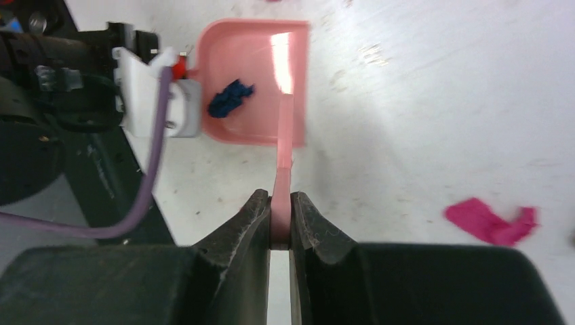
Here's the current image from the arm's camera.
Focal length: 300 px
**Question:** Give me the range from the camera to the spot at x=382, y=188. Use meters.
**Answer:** ~0.350 meters

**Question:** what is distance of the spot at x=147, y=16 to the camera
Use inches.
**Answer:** ~15.4 inches

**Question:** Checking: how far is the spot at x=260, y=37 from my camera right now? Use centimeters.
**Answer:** ~35.8 centimeters

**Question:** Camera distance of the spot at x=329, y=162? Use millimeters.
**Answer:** ~361 millimeters

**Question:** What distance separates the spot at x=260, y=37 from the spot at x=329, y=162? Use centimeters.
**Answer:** ~17.5 centimeters

